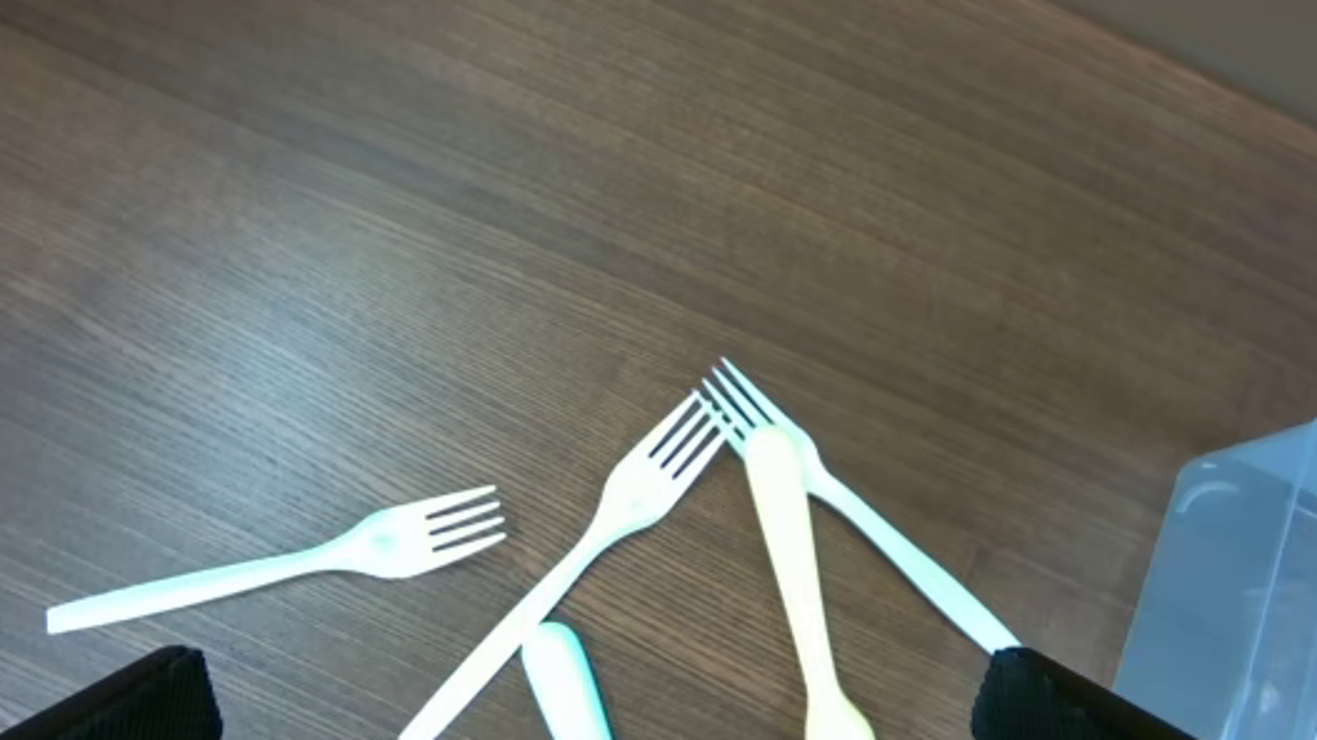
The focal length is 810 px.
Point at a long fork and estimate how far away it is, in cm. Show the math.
Location: (660, 468)
Endpoints: (413, 717), (710, 420)
Span in the image = sqrt((710 - 413)**2 + (717 - 420)**2) = 420 px
Actual span ~ 16.1 cm
Distance from the camera = focal length * actual span / span in the image = 810 * 16.1 / 420 = 31.1 cm
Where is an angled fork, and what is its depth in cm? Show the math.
Location: (411, 538)
Endpoints: (48, 630), (499, 517)
Span in the image = sqrt((499 - 48)**2 + (630 - 517)**2) = 465 px
Actual span ~ 16.7 cm
Distance from the camera = focal length * actual span / span in the image = 810 * 16.7 / 465 = 29.1 cm
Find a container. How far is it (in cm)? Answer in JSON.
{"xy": [1260, 663], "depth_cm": 26.1}
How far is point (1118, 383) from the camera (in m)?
0.36
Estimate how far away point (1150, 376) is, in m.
0.36
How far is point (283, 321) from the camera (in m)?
0.33
